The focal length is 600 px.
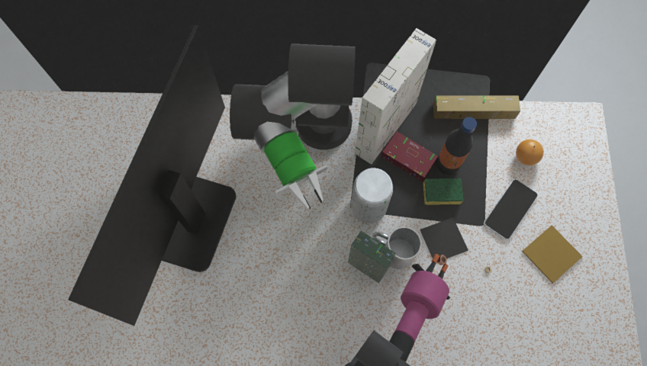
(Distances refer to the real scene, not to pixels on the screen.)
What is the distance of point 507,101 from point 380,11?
0.478 metres

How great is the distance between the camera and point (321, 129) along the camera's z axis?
57.30 inches

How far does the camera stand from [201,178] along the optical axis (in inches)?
57.66

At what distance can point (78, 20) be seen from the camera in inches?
71.25

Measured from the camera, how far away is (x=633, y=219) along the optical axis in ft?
7.541

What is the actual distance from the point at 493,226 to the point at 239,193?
0.619 m

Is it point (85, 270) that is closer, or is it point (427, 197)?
point (85, 270)

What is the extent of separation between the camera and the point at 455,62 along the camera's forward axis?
6.509 ft

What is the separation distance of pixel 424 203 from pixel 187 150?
581 mm

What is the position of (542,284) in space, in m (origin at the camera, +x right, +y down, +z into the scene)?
(0.511, 0.235, 1.388)

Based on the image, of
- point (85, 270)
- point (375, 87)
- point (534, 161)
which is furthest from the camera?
point (534, 161)

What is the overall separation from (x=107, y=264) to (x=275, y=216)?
1.608 ft

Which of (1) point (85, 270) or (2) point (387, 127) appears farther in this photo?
(2) point (387, 127)

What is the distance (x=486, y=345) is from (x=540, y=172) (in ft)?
1.483

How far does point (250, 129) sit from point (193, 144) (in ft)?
0.632

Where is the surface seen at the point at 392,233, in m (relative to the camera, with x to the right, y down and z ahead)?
(0.154, 0.113, 1.333)

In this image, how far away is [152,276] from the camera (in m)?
1.278

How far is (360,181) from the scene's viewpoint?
51.60 inches

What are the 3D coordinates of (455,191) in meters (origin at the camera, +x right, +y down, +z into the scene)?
(0.317, 0.019, 1.434)

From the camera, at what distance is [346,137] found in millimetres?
1499

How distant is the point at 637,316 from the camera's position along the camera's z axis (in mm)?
2172

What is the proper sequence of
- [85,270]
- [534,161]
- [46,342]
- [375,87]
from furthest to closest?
[534,161] > [46,342] > [375,87] > [85,270]
